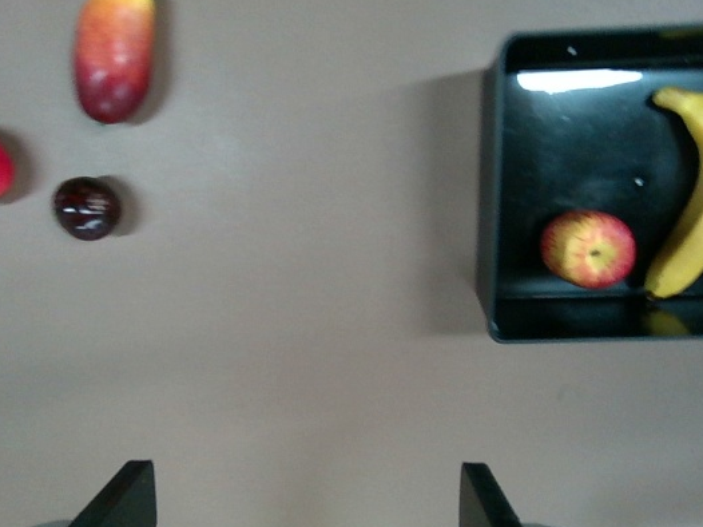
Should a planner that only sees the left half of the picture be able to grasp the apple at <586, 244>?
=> No
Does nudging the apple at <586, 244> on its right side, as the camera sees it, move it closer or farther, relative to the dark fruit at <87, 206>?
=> Closer
